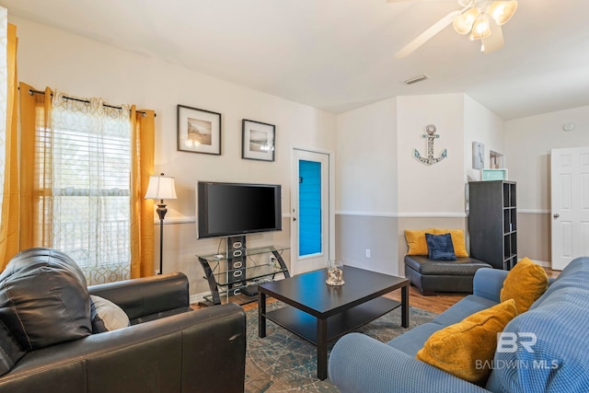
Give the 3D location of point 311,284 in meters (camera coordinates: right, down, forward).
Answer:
(0.14, 0.74, 2.38)

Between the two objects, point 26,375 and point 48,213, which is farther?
point 48,213

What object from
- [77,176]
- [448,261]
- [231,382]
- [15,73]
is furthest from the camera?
[448,261]

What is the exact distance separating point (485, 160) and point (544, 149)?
1348mm

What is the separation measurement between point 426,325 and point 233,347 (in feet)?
3.74

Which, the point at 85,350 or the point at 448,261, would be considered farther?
the point at 448,261

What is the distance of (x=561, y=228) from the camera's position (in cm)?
450

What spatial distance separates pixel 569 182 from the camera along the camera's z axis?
4.43 m

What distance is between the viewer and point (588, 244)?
168 inches

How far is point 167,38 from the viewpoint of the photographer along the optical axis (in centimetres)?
256

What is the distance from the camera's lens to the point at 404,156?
4.03 m

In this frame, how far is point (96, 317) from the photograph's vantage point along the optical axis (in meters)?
1.28

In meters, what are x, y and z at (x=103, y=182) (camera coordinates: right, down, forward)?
(-1.72, -0.12, 2.56)

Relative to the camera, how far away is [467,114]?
4.04 metres

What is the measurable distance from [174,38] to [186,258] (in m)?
2.17

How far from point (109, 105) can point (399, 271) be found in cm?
394

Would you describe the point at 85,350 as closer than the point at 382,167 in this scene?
Yes

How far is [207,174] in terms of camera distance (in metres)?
3.31

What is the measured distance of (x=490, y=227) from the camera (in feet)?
12.2

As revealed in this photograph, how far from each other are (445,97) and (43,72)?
4.52 m

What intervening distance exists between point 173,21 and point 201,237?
1.98 m

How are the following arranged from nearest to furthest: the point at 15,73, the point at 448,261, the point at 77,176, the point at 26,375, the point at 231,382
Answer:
the point at 26,375 < the point at 231,382 < the point at 15,73 < the point at 77,176 < the point at 448,261

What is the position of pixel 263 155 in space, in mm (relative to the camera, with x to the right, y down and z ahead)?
(-412, -554, 3812)
